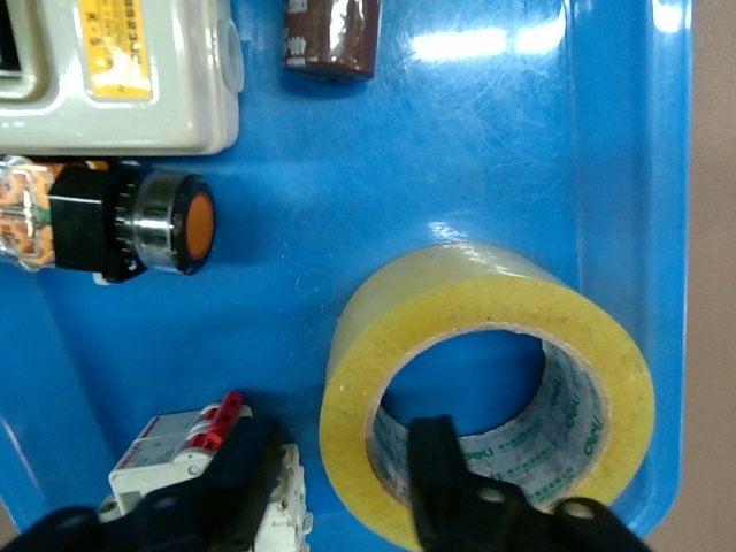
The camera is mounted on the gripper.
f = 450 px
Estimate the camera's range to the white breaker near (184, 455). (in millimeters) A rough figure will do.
162 millimeters

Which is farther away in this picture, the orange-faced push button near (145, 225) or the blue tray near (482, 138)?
The blue tray

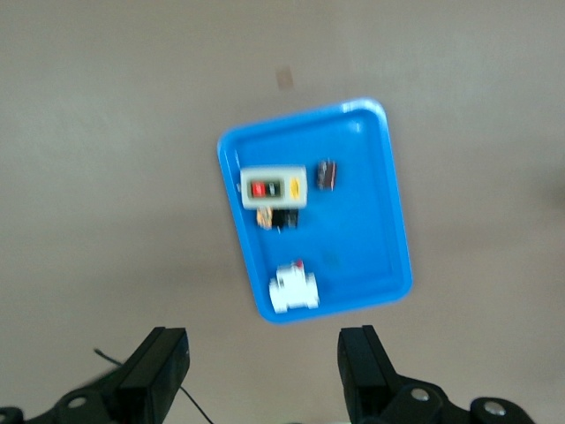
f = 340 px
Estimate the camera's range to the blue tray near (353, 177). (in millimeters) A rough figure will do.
561 millimeters

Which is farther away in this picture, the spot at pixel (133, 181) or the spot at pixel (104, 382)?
The spot at pixel (133, 181)

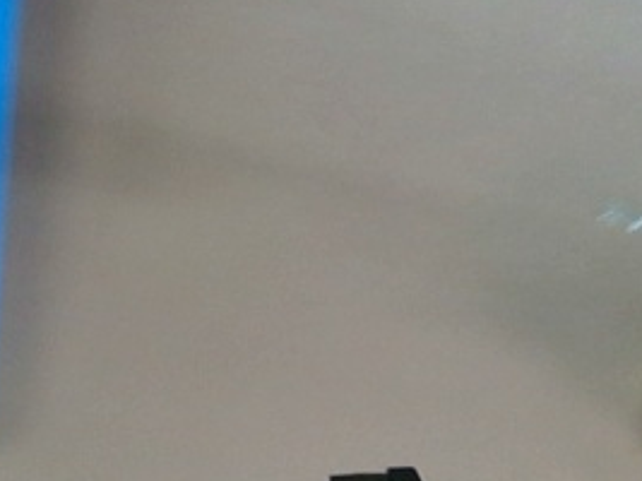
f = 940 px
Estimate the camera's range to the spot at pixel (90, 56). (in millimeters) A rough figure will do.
400 millimeters

